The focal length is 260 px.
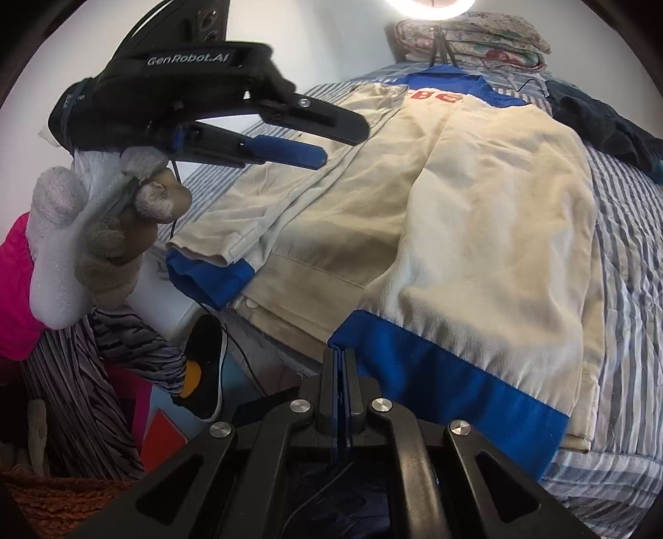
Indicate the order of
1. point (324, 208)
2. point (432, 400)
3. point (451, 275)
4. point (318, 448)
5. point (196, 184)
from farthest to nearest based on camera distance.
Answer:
point (196, 184), point (324, 208), point (451, 275), point (432, 400), point (318, 448)

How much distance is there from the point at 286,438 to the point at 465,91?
2.114 feet

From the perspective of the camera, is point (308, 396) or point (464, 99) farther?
point (464, 99)

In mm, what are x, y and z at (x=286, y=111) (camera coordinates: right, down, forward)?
(-22, -79, 96)

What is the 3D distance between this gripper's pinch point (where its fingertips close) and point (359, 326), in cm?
2.1

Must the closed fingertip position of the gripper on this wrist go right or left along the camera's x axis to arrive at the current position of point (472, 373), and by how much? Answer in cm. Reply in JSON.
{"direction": "right", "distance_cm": 7.0}

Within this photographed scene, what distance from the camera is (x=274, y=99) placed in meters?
0.090

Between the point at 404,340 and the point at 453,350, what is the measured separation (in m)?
0.028

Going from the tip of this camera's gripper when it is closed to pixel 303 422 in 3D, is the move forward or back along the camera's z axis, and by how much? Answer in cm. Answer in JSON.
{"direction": "back", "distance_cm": 5.6}

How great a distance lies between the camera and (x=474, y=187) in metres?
0.213

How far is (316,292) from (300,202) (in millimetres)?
107

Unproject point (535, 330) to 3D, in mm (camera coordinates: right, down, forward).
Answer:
(125, 29, 121)

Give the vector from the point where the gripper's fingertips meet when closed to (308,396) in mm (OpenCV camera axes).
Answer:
(-11, 4, -44)

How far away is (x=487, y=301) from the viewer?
5.58 inches

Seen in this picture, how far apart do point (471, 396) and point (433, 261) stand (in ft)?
0.305

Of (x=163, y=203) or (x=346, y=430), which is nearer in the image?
(x=346, y=430)

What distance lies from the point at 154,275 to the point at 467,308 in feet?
2.145

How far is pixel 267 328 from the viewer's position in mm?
189

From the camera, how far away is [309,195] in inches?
10.05

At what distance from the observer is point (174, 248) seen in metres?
0.257

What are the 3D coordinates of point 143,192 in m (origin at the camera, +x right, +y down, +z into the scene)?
(-0.092, -0.044, 0.090)

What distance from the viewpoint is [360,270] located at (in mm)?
191

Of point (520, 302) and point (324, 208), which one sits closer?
point (520, 302)

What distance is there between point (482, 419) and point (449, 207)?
0.569ft

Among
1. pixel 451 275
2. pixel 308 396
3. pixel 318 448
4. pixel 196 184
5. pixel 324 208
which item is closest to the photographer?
pixel 318 448

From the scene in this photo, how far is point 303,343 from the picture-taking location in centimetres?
17.4

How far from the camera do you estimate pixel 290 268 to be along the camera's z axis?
0.212 m
